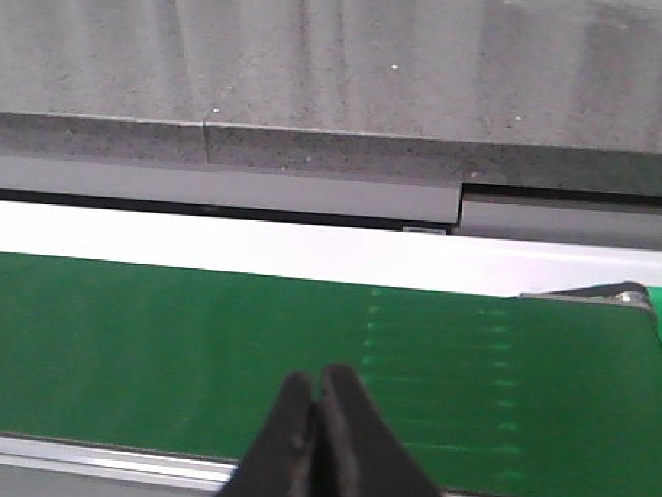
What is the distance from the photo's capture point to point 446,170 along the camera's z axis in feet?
1.884

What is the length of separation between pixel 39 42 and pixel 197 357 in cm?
53.7

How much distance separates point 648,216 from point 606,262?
5.3 centimetres

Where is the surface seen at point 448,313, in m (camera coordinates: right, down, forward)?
(0.069, 0.038, 0.419)

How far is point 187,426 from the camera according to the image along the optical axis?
35.4 cm

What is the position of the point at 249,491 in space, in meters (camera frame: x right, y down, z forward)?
(-0.009, 0.027, 0.079)

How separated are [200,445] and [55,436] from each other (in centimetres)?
7.2

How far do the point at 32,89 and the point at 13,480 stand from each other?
385mm

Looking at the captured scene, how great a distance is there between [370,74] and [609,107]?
8.50 inches

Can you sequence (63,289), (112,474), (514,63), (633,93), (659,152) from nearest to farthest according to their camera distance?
(112,474) → (63,289) → (659,152) → (633,93) → (514,63)

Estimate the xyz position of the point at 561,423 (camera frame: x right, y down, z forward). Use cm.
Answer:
(11.2, 8.5, 35.0)

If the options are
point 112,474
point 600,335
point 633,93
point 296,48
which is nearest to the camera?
point 112,474

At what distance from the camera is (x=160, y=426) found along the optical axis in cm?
35.4

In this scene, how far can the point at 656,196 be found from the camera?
1.820 feet

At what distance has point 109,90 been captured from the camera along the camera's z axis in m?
0.651

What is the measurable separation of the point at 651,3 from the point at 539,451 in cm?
72.0

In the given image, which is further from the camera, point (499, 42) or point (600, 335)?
point (499, 42)

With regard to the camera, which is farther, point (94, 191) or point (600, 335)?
point (94, 191)

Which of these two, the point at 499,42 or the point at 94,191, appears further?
the point at 499,42

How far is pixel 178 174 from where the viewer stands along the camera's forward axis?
0.637m

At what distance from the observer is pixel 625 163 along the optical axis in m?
0.544

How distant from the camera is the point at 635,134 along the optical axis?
22.04 inches

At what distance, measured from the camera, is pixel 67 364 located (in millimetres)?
391
